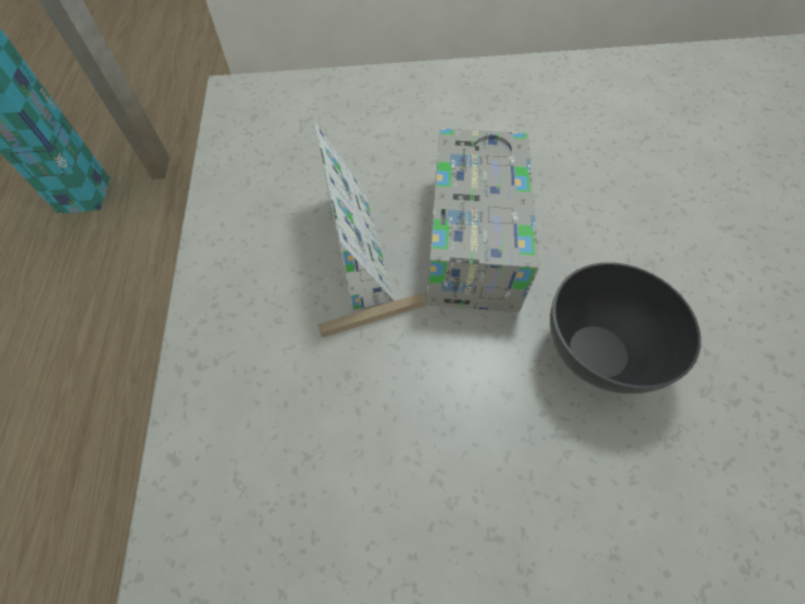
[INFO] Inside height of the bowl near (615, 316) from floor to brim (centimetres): 6.0
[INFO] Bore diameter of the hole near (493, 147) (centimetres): 3.8
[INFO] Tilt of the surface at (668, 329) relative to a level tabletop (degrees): 66
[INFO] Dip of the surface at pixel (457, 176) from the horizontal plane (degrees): 0
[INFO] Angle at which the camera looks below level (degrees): 59
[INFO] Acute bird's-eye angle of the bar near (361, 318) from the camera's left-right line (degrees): 20
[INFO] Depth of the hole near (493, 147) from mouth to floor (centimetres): 0.5
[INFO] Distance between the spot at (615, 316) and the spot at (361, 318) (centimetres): 24.4
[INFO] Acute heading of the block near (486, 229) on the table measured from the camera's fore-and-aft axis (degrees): 5
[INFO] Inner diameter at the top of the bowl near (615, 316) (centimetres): 11.4
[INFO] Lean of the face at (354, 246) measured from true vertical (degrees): 22
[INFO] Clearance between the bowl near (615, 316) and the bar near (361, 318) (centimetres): 11.8
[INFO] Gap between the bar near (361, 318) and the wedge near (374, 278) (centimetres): 0.6
